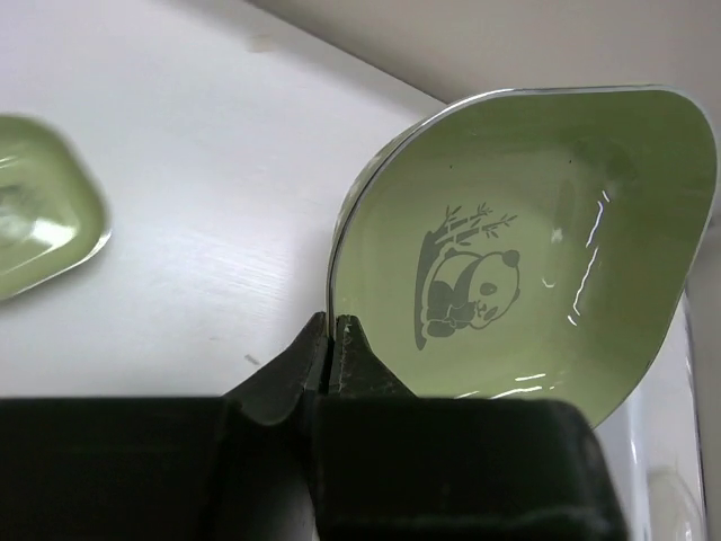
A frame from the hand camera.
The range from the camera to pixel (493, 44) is 54 cm.
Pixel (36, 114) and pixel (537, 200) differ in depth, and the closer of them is pixel (537, 200).
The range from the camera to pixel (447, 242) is 18 cm.
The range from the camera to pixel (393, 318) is 18 cm.
